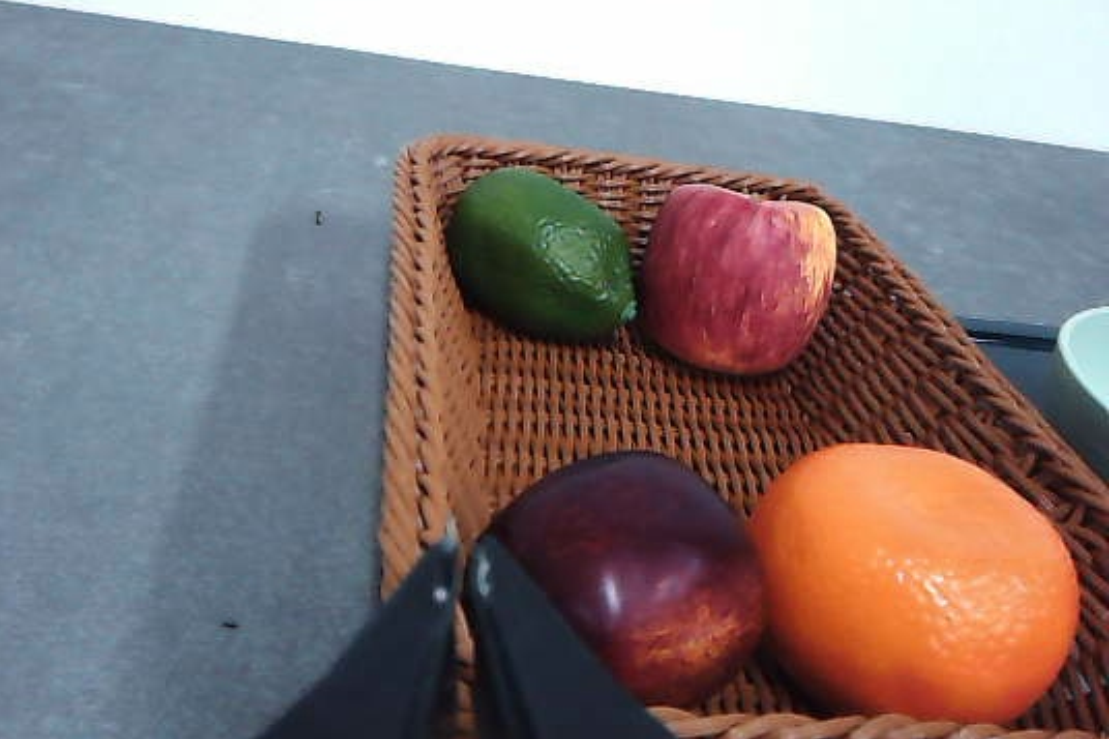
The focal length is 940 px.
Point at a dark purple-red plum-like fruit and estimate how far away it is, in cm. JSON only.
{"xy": [644, 572], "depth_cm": 19.9}
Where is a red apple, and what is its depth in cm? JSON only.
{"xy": [737, 280], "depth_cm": 33.6}
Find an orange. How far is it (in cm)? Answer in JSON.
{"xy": [913, 580], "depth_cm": 21.2}
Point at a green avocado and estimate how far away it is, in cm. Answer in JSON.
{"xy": [541, 253], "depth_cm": 35.0}
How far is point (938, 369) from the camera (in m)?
0.318
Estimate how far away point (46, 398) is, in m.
0.320
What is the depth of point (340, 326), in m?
0.385
